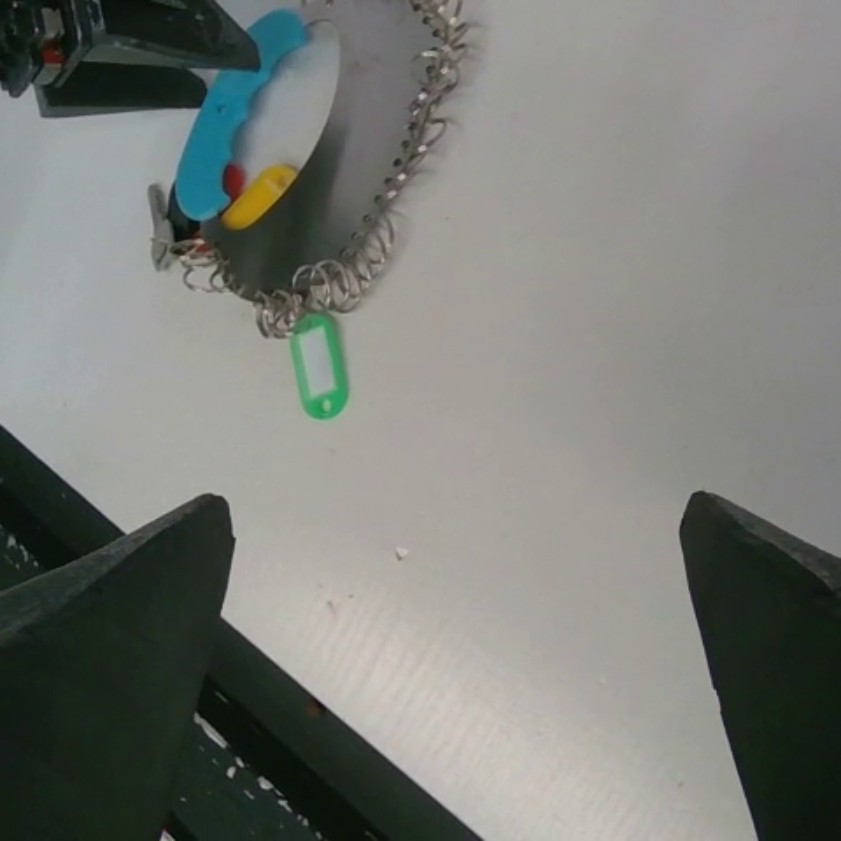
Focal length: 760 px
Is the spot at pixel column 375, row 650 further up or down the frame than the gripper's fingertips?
In the frame, the spot at pixel column 375, row 650 appears further down.
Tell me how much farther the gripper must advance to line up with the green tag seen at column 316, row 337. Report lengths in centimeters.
Close to 16 centimeters.
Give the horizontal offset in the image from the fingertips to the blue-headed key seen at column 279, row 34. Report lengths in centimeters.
9 centimeters to the left, approximately.
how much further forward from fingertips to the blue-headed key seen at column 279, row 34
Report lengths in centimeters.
Approximately 31 centimeters.
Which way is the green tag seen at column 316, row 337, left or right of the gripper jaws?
Confirmed: left.
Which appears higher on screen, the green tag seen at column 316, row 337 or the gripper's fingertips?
The green tag seen at column 316, row 337 is higher in the image.
